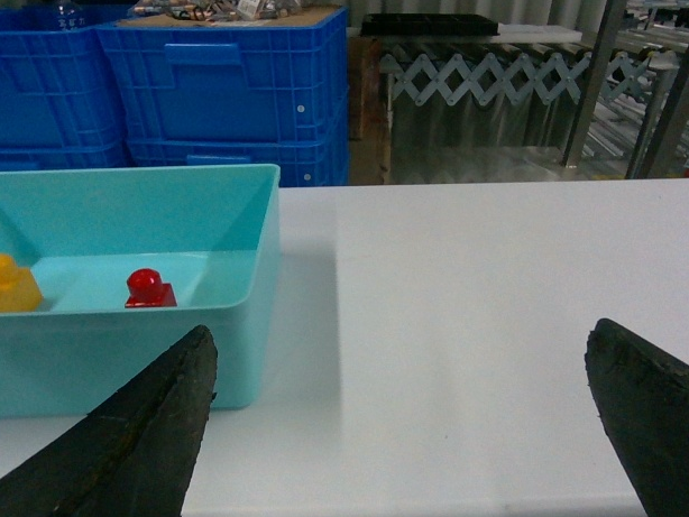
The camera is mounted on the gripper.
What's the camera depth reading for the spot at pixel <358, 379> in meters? 0.352
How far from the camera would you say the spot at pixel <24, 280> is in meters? 0.402
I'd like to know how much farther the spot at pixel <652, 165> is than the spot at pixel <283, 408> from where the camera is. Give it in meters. 0.693
